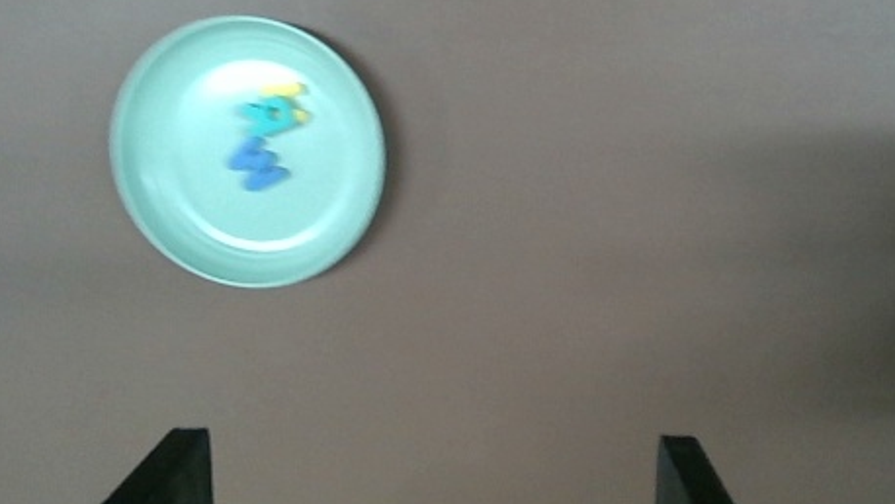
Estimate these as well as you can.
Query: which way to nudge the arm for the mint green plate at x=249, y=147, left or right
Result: Left, no doubt.
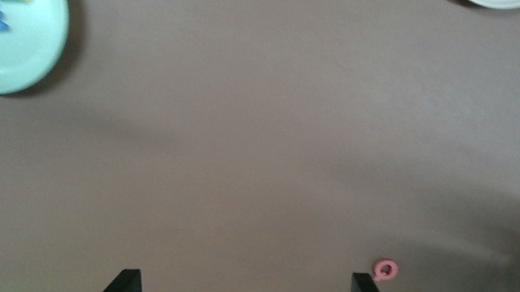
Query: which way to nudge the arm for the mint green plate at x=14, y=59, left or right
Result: Left, no doubt.
